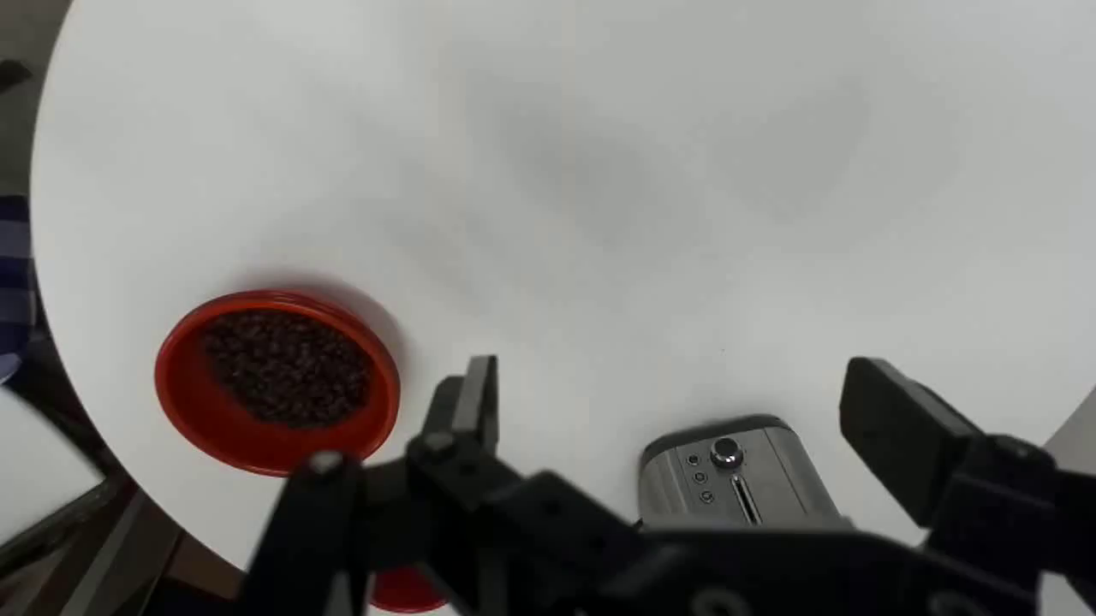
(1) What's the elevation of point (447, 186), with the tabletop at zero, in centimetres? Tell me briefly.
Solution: Point (447, 186) is 0.0 cm above the tabletop.
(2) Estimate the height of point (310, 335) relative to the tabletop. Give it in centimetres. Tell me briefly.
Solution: Point (310, 335) is 4.0 cm above the tabletop.
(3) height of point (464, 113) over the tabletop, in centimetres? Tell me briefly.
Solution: Measured up from the tabletop, point (464, 113) is at 0.0 cm.
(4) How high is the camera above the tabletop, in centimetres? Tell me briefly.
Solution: The lens's height over the tabletop is 41.3 cm.
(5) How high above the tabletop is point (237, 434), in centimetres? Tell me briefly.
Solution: Relative to the tabletop, the height of point (237, 434) is 4.8 cm.
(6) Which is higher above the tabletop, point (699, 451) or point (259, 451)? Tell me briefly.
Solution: The one that's higher is point (259, 451).
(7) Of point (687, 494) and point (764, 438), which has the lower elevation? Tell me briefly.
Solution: The one that's lower is point (764, 438).
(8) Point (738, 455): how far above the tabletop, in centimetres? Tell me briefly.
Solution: Point (738, 455) is 5.2 cm above the tabletop.
